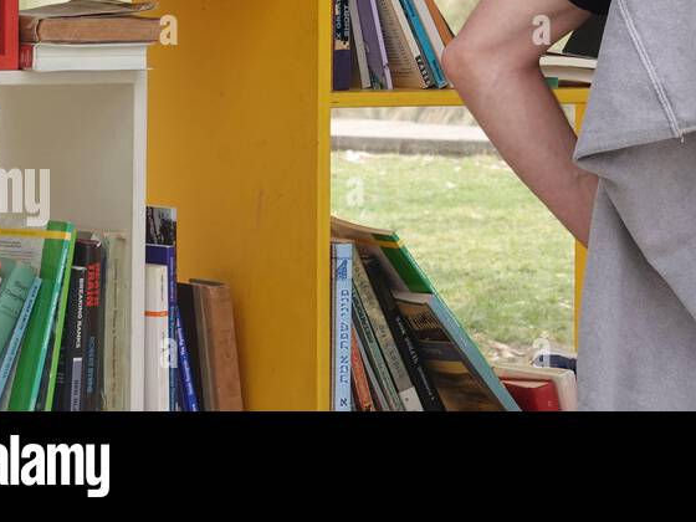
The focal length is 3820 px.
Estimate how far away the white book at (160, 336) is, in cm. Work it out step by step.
Edge pixels: (160, 263), (160, 411)
True size: about 22.1 cm
Size in pixels = 411 - 263 = 148 px
Depth = focal length * true size / size in pixels = 3820 * 22.1 / 148 = 570.4 cm
